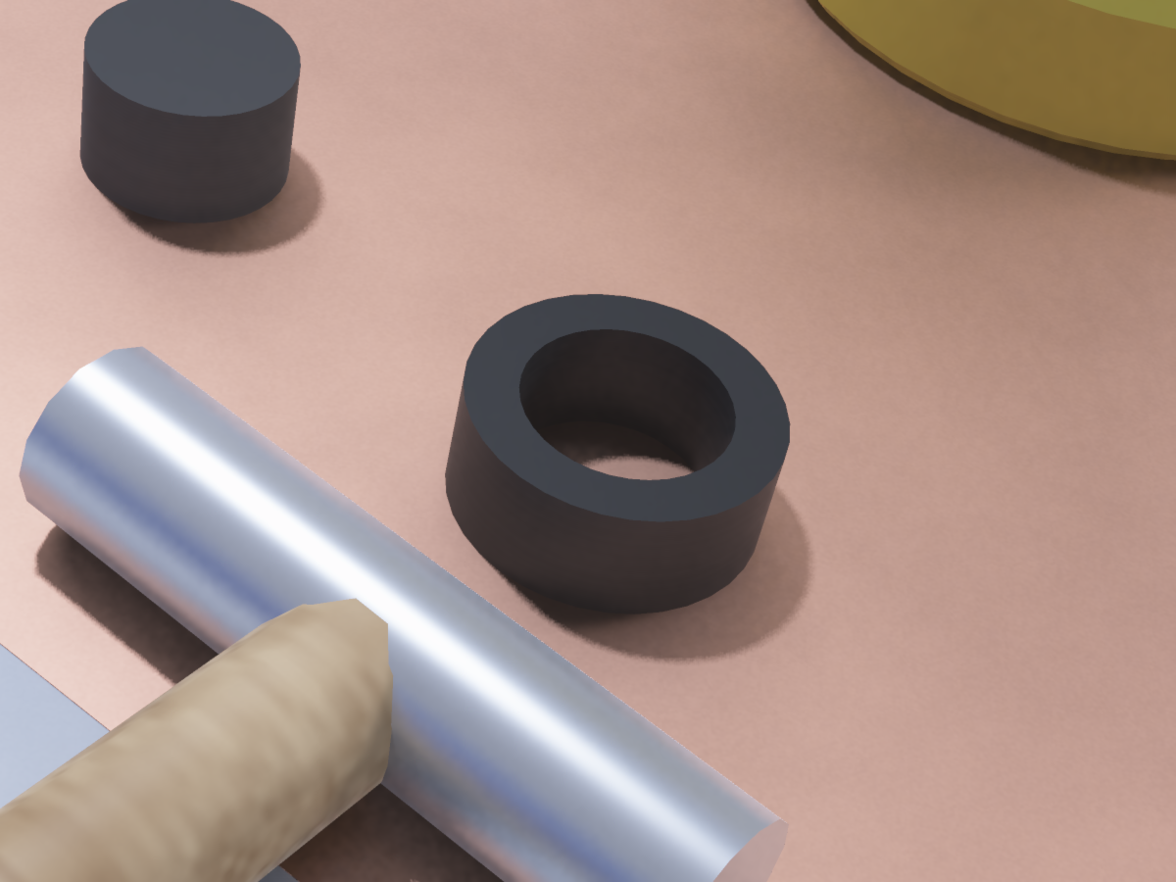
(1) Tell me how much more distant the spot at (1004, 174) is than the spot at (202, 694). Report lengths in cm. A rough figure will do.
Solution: 15cm
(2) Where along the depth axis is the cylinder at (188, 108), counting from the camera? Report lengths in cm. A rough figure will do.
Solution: 36cm
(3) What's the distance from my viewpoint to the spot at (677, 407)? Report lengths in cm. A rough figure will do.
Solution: 35cm
